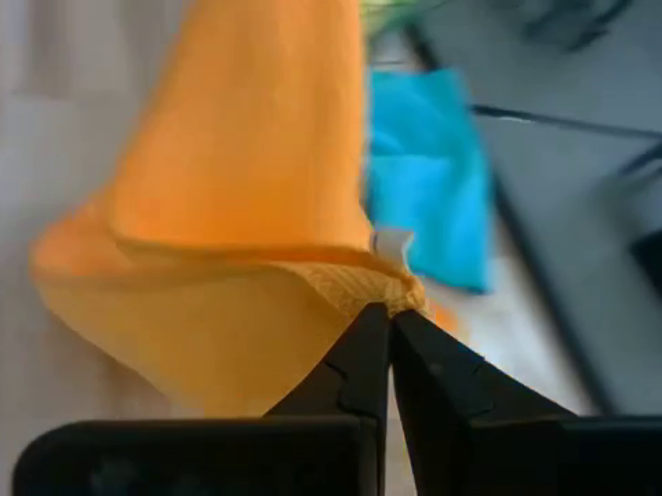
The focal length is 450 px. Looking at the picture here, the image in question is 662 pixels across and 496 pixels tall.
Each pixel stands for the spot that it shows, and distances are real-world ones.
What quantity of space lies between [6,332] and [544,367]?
1.393 ft

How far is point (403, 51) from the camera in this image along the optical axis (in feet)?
1.886

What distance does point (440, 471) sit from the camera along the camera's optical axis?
7.0 cm

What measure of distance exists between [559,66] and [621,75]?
2.965 feet

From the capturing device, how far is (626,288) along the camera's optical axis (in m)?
2.194

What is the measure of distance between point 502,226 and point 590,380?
182 millimetres

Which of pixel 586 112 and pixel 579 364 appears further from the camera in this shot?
pixel 586 112

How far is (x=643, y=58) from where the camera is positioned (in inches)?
155.27

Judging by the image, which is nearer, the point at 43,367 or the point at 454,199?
the point at 43,367

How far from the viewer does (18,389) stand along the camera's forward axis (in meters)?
0.244

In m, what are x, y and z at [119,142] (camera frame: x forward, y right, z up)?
(0.340, -0.156, 0.078)

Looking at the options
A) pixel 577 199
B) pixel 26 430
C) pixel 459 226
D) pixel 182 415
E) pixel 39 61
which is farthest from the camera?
pixel 577 199

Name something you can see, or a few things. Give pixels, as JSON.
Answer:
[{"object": "white tag", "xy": [390, 251]}]

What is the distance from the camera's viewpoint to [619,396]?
5.959 ft

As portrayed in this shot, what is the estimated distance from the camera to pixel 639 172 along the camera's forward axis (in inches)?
111.28

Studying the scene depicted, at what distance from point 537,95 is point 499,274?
2.705 m

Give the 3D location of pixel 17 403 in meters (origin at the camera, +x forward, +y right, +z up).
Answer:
(0.241, -0.162, -0.080)

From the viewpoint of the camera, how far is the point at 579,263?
6.953 ft
